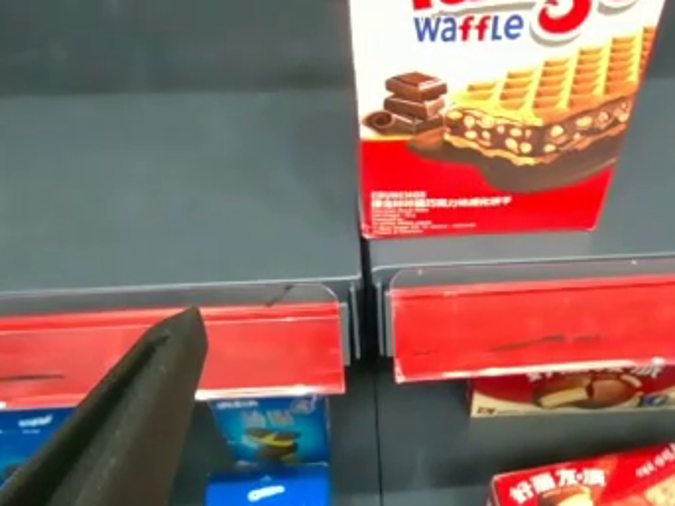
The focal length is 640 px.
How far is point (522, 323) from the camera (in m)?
0.257
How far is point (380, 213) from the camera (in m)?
0.249
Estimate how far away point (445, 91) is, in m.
0.208
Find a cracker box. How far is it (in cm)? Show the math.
Position in the image: (500, 77)
Endpoints: (359, 118), (628, 118)
Apparent span = 628 - 359 = 269 px
True span ≈ 9.4 cm
Depth = focal length · true span / apparent span = 640 · 9.4 / 269 = 22.4 cm
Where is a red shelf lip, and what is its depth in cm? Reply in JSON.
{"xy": [475, 329], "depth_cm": 25.6}
